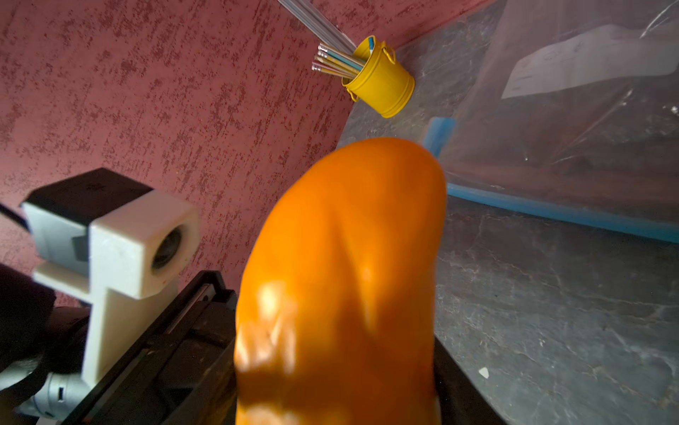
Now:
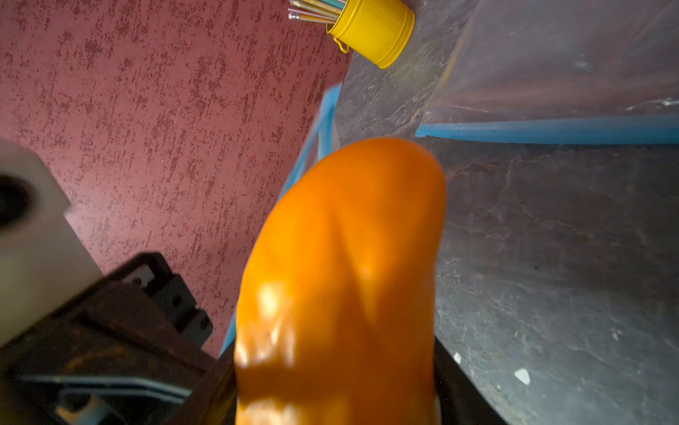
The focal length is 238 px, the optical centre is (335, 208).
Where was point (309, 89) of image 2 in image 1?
[316, 120]
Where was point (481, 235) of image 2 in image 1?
[459, 268]
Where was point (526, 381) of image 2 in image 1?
[486, 376]
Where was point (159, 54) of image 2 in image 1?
[187, 78]
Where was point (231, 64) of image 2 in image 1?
[249, 92]
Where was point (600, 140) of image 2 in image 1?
[538, 213]
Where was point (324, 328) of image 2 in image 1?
moved
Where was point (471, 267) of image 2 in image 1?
[451, 292]
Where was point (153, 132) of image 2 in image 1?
[172, 146]
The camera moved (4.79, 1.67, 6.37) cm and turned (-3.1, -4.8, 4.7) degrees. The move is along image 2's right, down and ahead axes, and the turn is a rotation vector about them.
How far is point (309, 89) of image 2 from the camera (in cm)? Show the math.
In image 1: (316, 120)
Lens distortion: small, but non-square pixels can throw off triangulation
Depth by eye ≈ 62.4 cm
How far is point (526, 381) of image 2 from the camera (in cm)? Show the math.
In image 1: (486, 376)
Lens distortion: small, but non-square pixels can throw off triangulation
Depth by eye ≈ 16.3 cm
